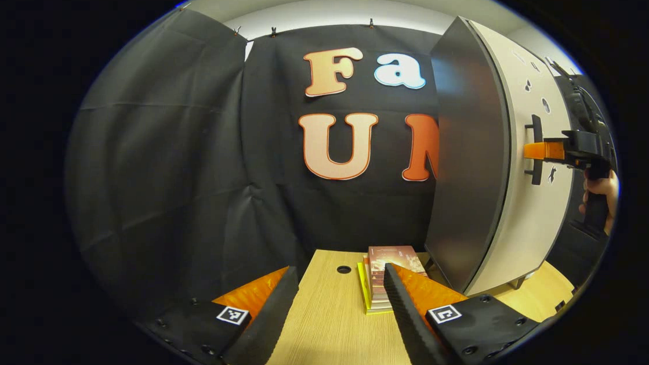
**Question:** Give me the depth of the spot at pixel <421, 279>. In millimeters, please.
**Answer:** 102 mm

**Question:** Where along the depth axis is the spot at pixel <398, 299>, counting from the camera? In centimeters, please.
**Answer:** 8.9 cm

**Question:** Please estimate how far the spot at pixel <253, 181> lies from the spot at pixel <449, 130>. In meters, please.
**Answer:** 0.821 m

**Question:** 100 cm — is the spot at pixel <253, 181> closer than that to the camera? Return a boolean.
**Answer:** true

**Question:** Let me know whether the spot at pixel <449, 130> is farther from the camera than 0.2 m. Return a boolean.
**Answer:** true

